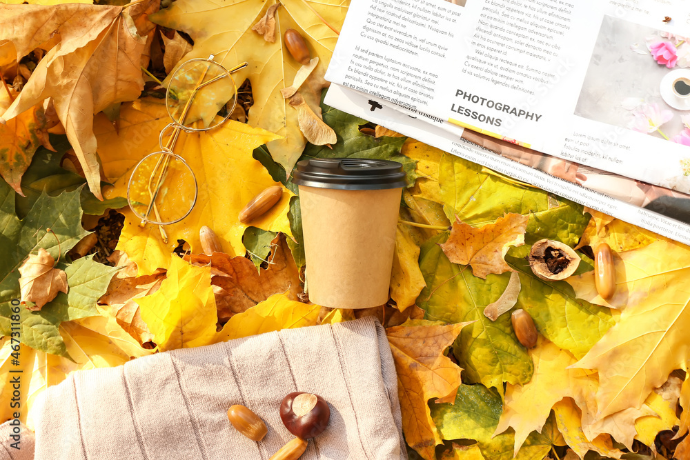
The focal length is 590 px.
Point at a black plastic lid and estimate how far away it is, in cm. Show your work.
Location: (349, 173)
Opposite edges: (292, 173), (404, 176)
Size in the image = sqrt((404 - 292)^2 + (176 - 173)^2) = 112 px
Actual size: about 7.6 cm
Depth = focal length * actual size / size in the image = 590 * 7.6 / 112 = 40.0 cm
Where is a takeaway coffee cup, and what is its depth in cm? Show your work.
Location: (349, 228)
Opposite edges: (348, 307), (349, 158)
Size in the image = sqrt((349 - 348)^2 + (307 - 158)^2) = 149 px
Actual size: about 10.4 cm
Depth = focal length * actual size / size in the image = 590 * 10.4 / 149 = 41.2 cm
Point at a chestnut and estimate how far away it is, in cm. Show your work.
Location: (304, 414)
Opposite edges: (280, 404), (328, 423)
Size in the image = sqrt((328 - 280)^2 + (423 - 404)^2) = 52 px
Actual size: about 3.7 cm
Depth = focal length * actual size / size in the image = 590 * 3.7 / 52 = 42.0 cm
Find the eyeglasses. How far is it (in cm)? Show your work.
Location: (188, 114)
Opposite edges: (143, 225), (212, 56)
Size in the image = sqrt((212 - 143)^2 + (225 - 56)^2) = 183 px
Actual size: about 14.1 cm
Depth = focal length * actual size / size in the image = 590 * 14.1 / 183 = 45.5 cm
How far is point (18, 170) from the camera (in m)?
0.442
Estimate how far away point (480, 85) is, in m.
0.464
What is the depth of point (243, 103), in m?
0.473
